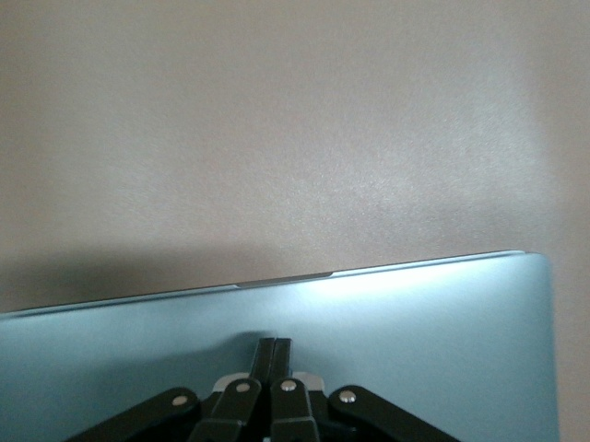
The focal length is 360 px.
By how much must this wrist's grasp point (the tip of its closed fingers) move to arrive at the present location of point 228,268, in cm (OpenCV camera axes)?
(-2.9, -3.8, 3.6)

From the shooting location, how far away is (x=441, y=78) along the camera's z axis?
0.713 feet

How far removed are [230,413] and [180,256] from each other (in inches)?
4.44

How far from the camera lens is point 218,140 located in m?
0.20

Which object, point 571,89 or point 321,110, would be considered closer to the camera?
point 321,110

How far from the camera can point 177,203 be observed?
0.20m

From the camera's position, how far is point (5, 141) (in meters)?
0.19

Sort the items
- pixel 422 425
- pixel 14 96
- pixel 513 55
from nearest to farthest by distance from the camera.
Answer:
pixel 422 425
pixel 14 96
pixel 513 55

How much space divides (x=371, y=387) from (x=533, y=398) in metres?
0.10

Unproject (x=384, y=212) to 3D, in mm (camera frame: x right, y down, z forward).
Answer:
(51, -8, 212)

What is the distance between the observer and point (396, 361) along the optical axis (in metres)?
0.21

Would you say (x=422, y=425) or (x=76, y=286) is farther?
(x=76, y=286)

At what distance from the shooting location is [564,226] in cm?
22.7

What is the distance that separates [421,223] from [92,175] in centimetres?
18.8

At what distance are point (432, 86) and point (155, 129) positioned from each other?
16.5 centimetres

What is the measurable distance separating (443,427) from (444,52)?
22.7cm

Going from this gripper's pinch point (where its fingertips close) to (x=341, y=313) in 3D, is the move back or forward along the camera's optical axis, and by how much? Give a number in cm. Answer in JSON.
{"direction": "forward", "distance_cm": 4.0}

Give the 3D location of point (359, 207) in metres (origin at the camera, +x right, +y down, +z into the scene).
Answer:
(0.036, -0.010, 0.210)

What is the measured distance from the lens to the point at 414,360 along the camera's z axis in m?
0.21

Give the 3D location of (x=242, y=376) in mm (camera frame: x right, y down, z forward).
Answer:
(-24, 66, 156)

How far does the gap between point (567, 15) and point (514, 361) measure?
0.22m

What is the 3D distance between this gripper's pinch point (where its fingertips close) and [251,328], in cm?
3.6

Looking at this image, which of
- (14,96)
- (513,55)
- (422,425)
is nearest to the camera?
(422,425)

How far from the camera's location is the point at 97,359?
0.18m

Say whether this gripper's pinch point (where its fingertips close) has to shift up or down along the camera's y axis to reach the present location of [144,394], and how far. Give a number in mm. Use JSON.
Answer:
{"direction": "down", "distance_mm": 28}

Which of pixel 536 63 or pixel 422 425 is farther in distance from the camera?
pixel 536 63

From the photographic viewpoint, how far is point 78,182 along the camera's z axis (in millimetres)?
190
